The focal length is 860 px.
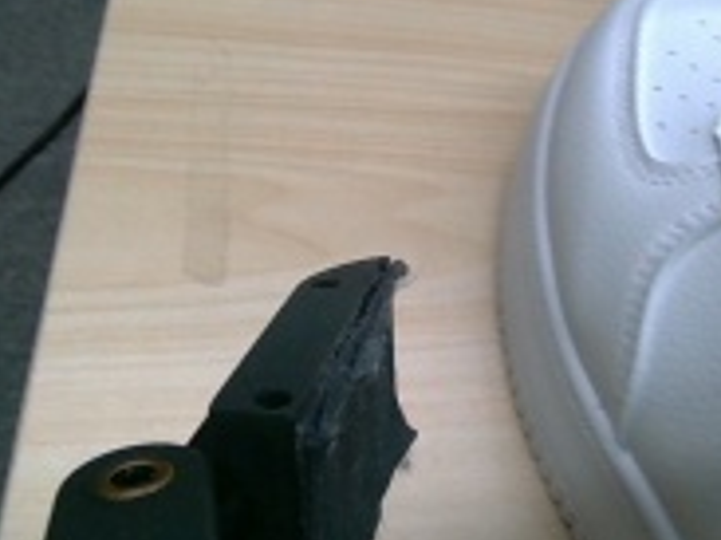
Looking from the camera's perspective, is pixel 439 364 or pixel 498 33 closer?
pixel 439 364

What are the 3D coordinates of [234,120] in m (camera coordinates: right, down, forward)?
(-0.032, -0.040, 0.242)

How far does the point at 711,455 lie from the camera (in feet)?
0.426

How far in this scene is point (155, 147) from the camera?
233 mm

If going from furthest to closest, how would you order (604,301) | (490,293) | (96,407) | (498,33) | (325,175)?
(498,33) → (325,175) → (490,293) → (96,407) → (604,301)

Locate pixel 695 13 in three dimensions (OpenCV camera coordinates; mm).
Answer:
(78, -60, 189)

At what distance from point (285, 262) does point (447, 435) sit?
0.059 metres

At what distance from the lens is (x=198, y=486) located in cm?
6.9

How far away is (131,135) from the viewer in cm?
23.5

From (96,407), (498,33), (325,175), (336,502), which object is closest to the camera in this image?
(336,502)

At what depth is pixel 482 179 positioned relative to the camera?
0.233m

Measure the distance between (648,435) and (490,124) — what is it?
0.128m

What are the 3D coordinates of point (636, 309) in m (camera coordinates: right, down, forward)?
(0.049, 0.007, 0.148)

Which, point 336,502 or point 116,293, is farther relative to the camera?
point 116,293

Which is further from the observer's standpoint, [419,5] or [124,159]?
[419,5]

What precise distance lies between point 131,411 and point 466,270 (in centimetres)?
8.2

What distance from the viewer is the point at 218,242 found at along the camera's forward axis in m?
0.215

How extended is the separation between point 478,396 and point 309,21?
0.139 meters

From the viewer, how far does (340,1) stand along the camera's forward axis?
279mm

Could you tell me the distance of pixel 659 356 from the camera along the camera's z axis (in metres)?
0.141

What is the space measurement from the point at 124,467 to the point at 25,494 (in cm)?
11.2

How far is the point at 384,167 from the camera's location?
0.234 metres

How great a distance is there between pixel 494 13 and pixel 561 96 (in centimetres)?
9.5
